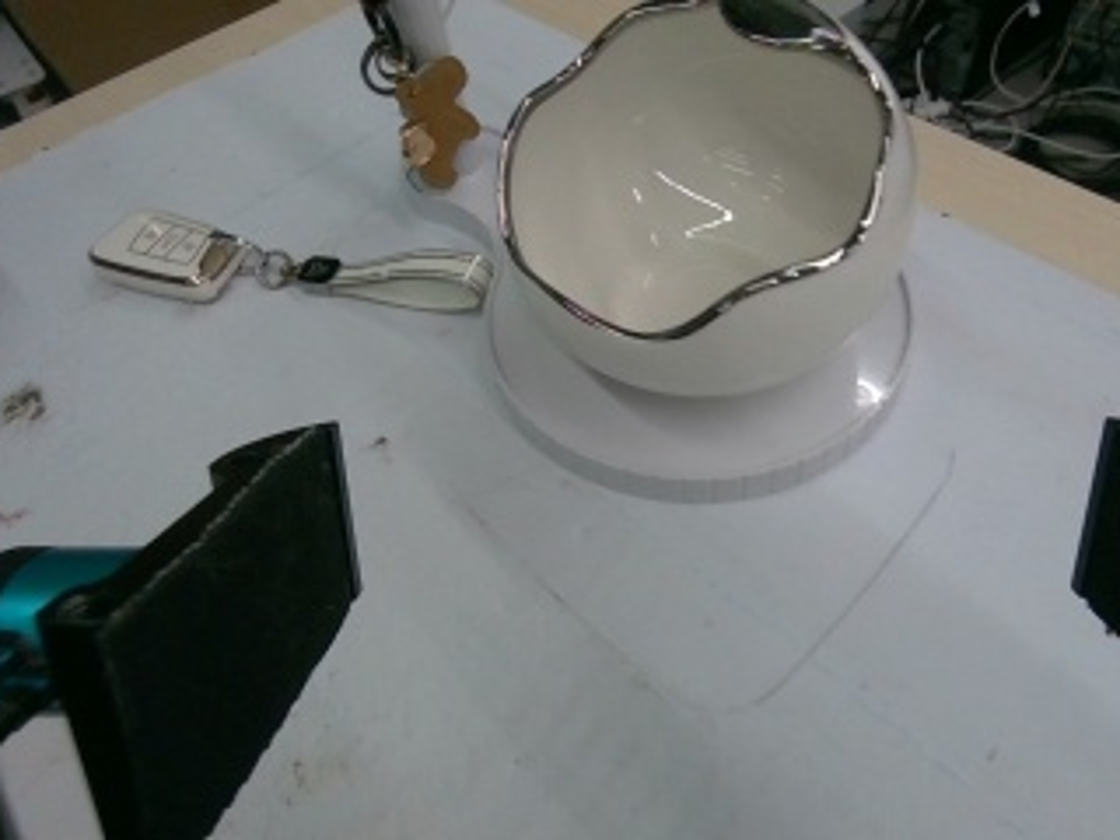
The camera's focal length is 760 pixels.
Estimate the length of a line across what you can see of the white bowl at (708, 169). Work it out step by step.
Physical size ≈ 12.8 cm
Opposite edges: (498, 197), (911, 197)
Apparent size = 911 - 498 = 413 px
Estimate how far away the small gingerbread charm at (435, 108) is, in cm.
32.0
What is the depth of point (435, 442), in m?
0.28
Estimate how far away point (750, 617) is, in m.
0.24
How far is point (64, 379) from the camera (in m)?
0.32
